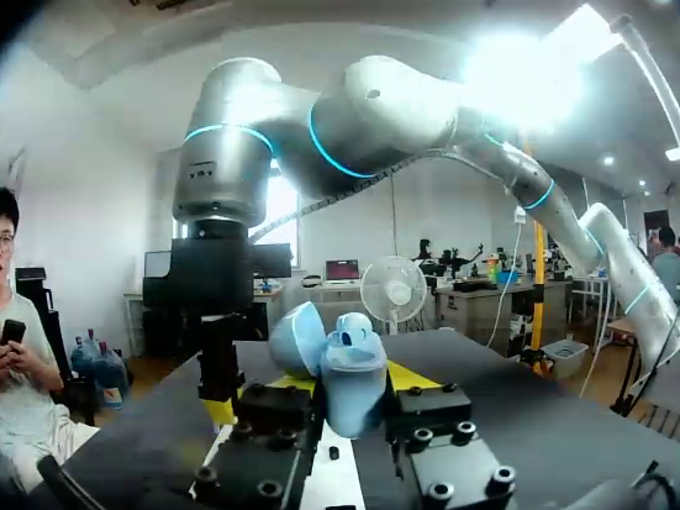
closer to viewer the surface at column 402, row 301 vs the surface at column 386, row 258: the surface at column 402, row 301
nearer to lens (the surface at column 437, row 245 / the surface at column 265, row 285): the surface at column 265, row 285
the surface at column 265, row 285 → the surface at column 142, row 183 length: 2.08 m
